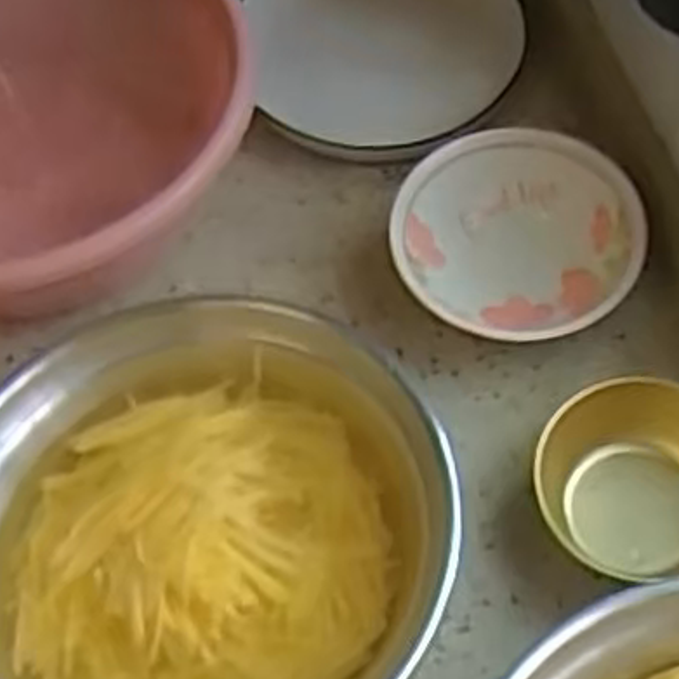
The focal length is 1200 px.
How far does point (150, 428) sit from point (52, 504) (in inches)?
2.50

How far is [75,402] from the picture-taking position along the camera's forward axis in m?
0.67

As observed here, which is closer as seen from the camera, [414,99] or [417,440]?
[417,440]

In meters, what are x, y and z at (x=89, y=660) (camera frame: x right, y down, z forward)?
(-0.120, 0.155, 0.609)

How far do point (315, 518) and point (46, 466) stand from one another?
0.15m

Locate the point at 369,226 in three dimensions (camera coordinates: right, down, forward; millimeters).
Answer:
(19, -73, 774)

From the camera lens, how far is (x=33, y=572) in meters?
0.63

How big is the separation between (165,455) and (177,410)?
0.134 ft

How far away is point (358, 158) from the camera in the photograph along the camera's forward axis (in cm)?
79.3

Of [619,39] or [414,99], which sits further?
[414,99]

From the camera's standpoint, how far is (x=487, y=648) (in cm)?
63.8

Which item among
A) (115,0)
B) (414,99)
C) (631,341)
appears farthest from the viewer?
(414,99)

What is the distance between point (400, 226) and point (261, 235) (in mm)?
109

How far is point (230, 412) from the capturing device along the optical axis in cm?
66.3

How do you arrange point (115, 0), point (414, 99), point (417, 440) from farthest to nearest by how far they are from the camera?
point (414, 99), point (115, 0), point (417, 440)

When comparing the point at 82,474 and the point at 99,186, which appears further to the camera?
the point at 99,186

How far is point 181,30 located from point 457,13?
8.10 inches

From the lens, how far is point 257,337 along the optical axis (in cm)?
66.4

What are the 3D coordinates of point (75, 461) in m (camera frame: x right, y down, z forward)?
(-0.139, 0.064, 0.661)

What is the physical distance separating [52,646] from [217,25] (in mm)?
398

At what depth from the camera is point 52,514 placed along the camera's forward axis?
0.66 metres

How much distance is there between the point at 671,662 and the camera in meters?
0.57

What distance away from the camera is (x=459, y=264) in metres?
0.75
